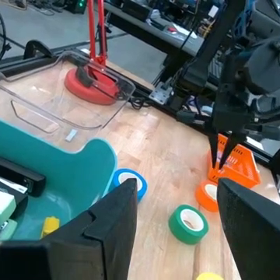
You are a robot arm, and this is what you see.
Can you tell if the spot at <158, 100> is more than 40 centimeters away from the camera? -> yes
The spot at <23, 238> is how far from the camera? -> 30.1 centimeters
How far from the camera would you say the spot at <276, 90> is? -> 34.7 centimeters
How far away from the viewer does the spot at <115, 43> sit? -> 369.2 centimeters
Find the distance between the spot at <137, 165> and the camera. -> 50.8 centimeters
